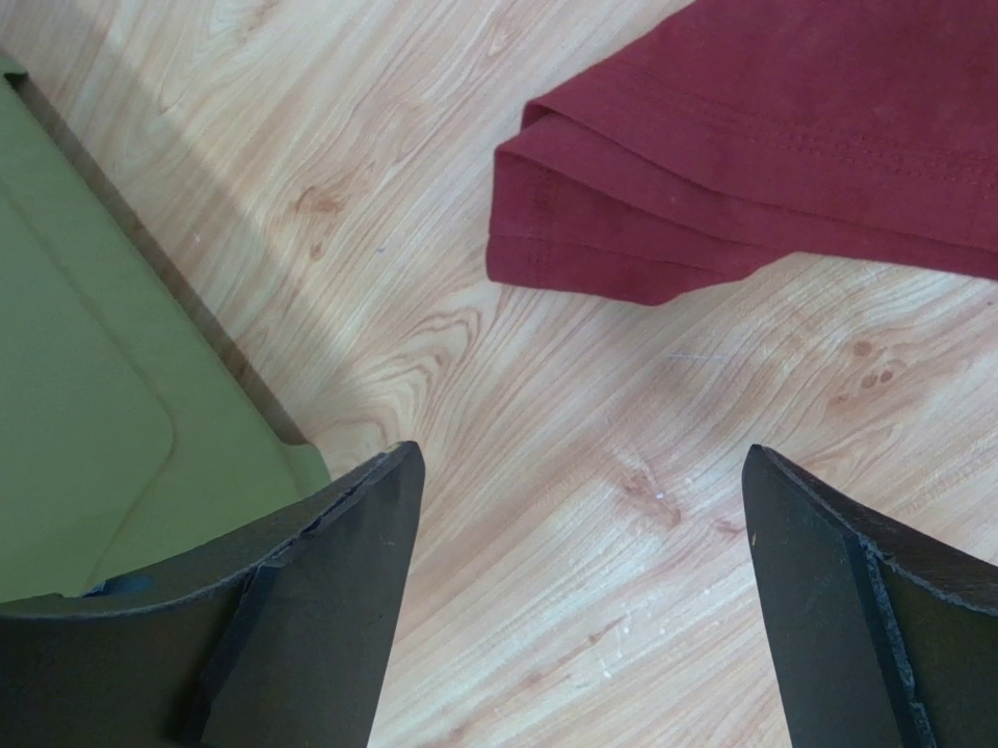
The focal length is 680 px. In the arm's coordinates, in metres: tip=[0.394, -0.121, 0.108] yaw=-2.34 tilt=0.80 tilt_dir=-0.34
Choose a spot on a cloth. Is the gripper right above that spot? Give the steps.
Cloth: at (990, 138)
Spot straight below the gripper: (695, 393)
Offset right in the picture ~ 0.083 m
Offset up in the picture ~ 0.081 m
Picture right, in the arm's axes = (cos(yaw), sin(yaw)) = (cos(-2.34), sin(-2.34)) = (-0.696, -0.718)
Picture up, in the arm's axes = (-sin(yaw), cos(yaw)) = (0.718, -0.696)
Move = offset right * picture right + offset up * picture up = 0.083 * (-0.696, -0.718) + 0.081 * (0.718, -0.696) = (0.000, -0.116) m
Target = tip + move = (0.394, -0.121) + (0.000, -0.116) = (0.394, -0.237) m
Distance to move = sqrt(0.000**2 + (-0.116)**2) = 0.116 m
Lined up (within 0.02 m)? 0.116 >= 0.02, so no
